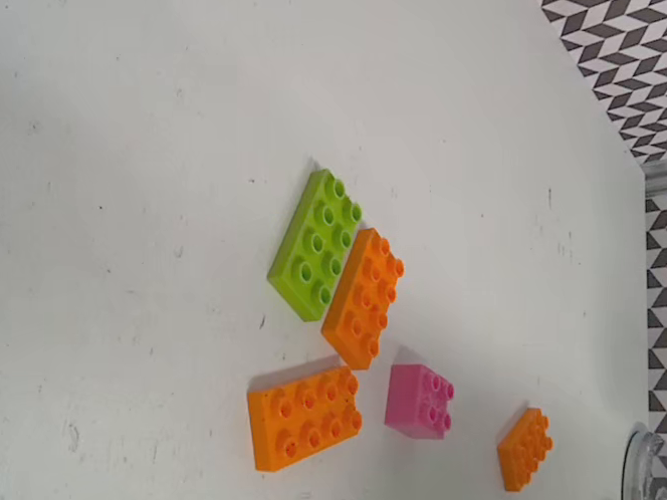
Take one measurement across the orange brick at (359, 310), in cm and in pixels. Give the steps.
Real size ~ 6.4 cm
Opposite edges: (343, 360), (384, 239)
Size in the image = sqrt((384 - 343)**2 + (360 - 239)**2) = 128 px
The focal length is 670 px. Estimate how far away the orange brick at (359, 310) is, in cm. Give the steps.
Distance = focal length * real size / size in the image = 670 * 6.4 / 128 = 33.5 cm
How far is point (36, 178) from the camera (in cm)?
22.3
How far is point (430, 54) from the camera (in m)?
0.44
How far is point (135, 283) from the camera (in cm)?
25.0
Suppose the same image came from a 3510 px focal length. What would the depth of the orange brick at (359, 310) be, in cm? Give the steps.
Distance = focal length * real size / size in the image = 3510 * 6.4 / 128 = 175.5 cm
